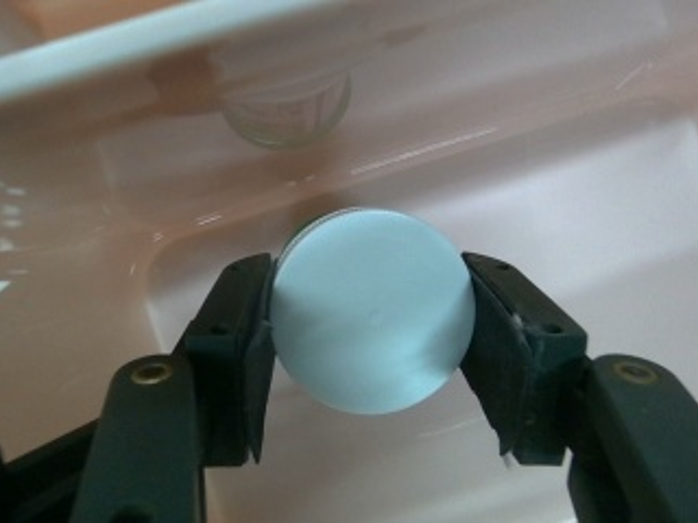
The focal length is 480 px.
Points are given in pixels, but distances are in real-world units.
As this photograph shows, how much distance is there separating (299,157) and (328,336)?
0.084 m

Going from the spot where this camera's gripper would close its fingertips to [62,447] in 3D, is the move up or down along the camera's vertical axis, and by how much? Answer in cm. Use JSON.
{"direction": "down", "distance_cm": 1.8}

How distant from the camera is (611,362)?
73mm

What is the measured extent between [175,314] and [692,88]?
0.642 feet

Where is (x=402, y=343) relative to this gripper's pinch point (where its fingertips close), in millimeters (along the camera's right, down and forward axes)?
(8, 8, -20)

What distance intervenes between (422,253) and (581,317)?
0.109 metres

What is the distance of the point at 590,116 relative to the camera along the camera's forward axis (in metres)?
0.169

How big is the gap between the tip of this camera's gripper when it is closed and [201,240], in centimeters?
7.0

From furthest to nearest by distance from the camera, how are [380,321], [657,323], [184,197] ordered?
[657,323]
[184,197]
[380,321]

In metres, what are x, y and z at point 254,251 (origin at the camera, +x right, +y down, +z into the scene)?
(-0.033, -0.003, 0.160)

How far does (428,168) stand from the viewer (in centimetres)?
16.4

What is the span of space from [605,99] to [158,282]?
0.547 ft

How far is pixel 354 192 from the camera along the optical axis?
16.2 centimetres

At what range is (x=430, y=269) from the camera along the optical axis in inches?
3.66

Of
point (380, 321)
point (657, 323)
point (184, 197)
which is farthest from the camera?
point (657, 323)

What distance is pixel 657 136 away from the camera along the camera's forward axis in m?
0.173

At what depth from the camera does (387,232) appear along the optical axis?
0.301 ft

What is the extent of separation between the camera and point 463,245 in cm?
16.8

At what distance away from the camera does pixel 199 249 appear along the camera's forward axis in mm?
158

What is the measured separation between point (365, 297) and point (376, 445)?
0.098m

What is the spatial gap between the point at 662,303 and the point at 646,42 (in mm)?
92

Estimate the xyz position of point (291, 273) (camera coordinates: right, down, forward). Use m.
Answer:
(-0.011, 0.002, 0.090)

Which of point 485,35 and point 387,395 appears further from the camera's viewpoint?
point 485,35

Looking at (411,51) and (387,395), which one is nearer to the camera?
(387,395)

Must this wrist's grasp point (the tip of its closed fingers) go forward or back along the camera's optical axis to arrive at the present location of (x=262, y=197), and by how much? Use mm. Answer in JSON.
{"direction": "forward", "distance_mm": 45}

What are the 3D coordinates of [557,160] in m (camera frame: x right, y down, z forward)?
(0.072, -0.035, 0.169)

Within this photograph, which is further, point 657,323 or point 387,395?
point 657,323
